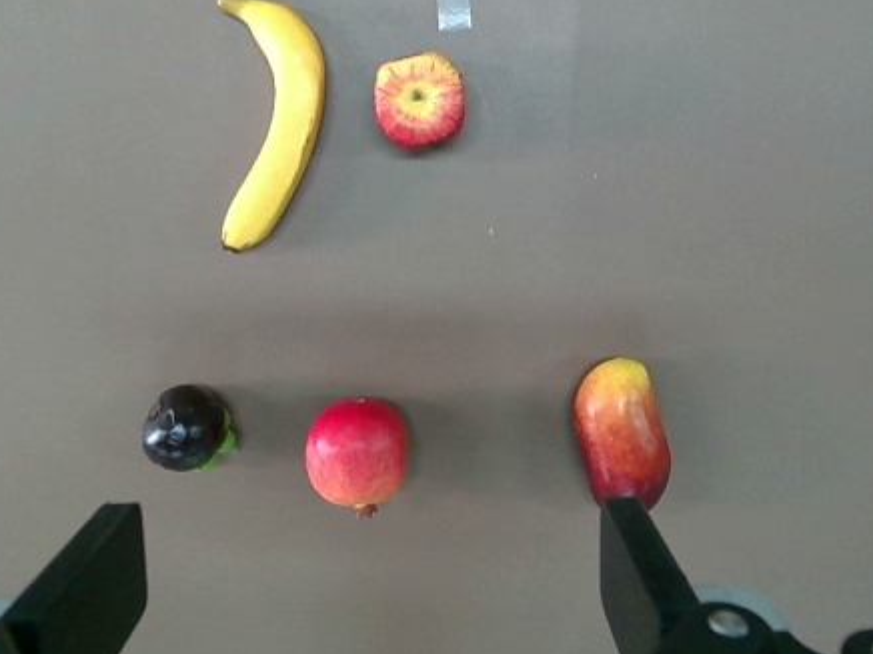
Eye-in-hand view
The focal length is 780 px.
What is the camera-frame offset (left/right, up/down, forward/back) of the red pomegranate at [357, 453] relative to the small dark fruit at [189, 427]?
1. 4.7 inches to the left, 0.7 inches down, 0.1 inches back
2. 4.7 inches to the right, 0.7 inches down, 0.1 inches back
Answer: 2. 4.7 inches to the right, 0.7 inches down, 0.1 inches back
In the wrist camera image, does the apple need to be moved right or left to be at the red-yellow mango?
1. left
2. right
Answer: 2. right
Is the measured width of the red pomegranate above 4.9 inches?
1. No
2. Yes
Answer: 1. No
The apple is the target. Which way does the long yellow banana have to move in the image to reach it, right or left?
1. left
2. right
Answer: 2. right
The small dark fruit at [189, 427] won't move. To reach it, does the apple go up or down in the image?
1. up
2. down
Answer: 2. down
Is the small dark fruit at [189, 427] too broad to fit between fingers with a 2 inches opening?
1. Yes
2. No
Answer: 1. Yes
